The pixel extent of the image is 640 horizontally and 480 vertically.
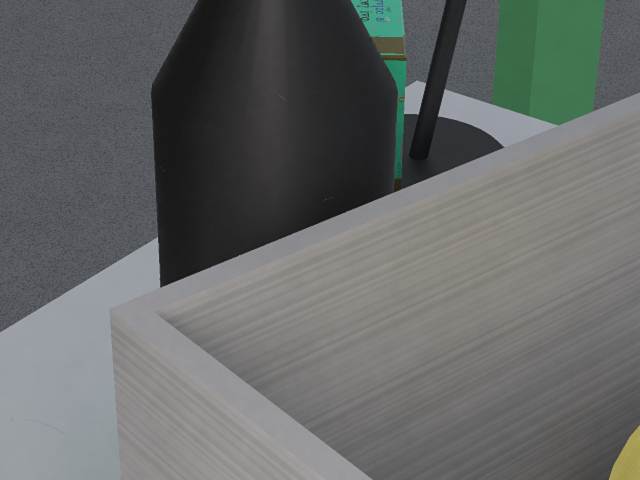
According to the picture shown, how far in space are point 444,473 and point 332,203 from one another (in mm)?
120

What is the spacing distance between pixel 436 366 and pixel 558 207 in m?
0.07

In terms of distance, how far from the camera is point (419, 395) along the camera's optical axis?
56.1 centimetres

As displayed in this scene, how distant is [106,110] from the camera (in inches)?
107.06

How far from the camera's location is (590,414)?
25.34 inches

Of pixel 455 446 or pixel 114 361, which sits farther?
pixel 455 446

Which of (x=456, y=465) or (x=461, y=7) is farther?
(x=461, y=7)

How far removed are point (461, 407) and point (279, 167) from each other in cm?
12.1

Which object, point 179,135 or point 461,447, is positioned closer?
point 179,135

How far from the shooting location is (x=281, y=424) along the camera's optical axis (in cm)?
41.3

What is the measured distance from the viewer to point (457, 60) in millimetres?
2914

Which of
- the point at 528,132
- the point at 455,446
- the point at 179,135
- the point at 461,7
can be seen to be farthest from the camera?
the point at 528,132

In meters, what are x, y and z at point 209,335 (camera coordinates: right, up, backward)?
(-0.034, -0.029, -0.478)

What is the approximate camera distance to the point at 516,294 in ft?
1.88

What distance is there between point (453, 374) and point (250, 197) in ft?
0.33

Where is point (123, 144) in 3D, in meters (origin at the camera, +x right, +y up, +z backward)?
(-0.326, 0.159, -2.612)

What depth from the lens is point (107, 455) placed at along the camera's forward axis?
75.0cm

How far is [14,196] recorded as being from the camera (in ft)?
8.06

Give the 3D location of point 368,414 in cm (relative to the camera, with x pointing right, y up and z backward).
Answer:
(1.7, -6.1, -54.6)

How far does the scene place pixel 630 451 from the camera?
0.57 meters

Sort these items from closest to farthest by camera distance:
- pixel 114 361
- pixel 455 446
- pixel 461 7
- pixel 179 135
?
pixel 114 361 → pixel 179 135 → pixel 455 446 → pixel 461 7

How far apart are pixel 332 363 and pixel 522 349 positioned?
0.10 m

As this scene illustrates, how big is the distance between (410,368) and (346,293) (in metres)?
0.05
